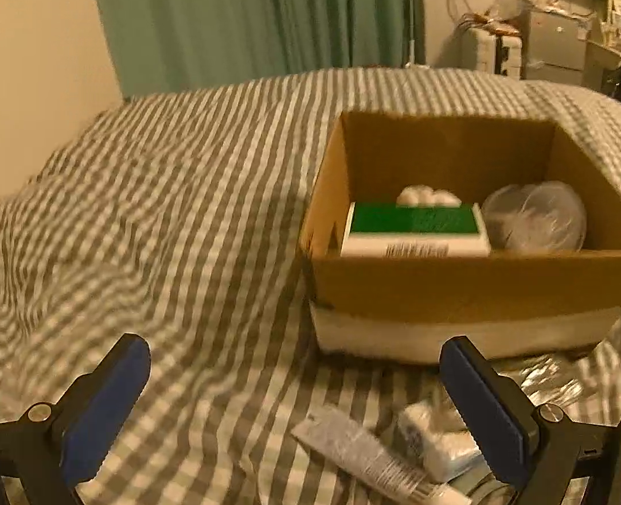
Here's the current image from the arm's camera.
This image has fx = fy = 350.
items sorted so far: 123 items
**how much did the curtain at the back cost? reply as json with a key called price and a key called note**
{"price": null, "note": "can't tell the price from a photo"}

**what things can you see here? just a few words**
open box, green and white carton, clear round container, plastic-wrapped items, checked cloth, curtain

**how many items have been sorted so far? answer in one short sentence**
123 items have been sorted so far.

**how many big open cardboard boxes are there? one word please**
one

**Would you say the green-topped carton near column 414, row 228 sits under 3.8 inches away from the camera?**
No

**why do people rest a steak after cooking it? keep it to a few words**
so it keeps its juices

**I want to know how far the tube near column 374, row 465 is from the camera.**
Approx. 6.6 inches

